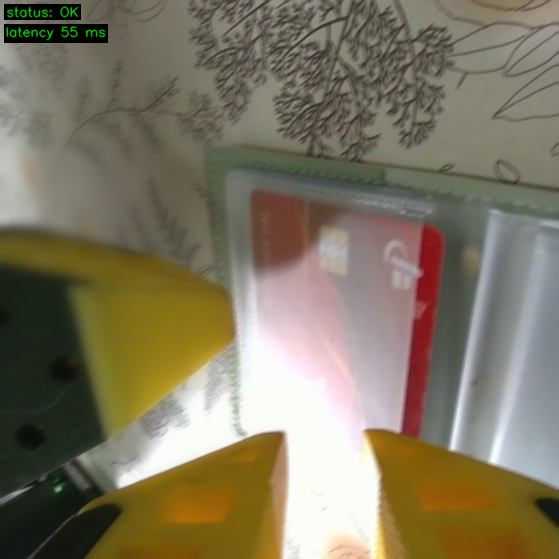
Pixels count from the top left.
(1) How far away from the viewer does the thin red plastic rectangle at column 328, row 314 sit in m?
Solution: 0.115 meters
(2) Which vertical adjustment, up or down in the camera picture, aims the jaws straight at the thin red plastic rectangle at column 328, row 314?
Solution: up
